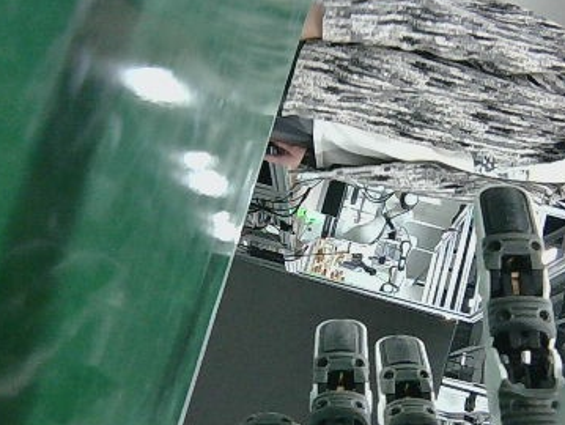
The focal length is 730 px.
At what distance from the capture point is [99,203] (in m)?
0.104

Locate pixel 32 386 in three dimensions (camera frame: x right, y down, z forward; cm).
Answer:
(-3.2, 2.3, 9.7)

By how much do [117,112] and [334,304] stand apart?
0.475m

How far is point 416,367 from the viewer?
0.807 ft

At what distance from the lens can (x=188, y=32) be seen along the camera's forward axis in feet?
0.405

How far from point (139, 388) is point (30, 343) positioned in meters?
0.094

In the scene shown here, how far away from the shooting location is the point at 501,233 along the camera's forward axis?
20.4cm

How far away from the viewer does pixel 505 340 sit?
0.596ft

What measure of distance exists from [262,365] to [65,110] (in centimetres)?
51.0

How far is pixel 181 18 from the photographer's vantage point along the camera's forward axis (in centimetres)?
11.8

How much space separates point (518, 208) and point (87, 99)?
152 millimetres

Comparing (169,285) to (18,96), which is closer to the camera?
(18,96)

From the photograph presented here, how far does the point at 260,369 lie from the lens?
57.5 cm

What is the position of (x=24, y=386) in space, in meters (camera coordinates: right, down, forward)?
(-0.032, 0.022, 0.094)

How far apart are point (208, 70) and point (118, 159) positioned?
0.153 ft

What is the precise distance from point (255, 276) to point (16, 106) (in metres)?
0.512

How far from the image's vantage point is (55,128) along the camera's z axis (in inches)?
3.21

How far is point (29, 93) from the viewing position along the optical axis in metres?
0.073

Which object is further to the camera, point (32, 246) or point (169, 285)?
point (169, 285)

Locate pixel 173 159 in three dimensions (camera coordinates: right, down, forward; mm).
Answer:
(-20, -10, 138)
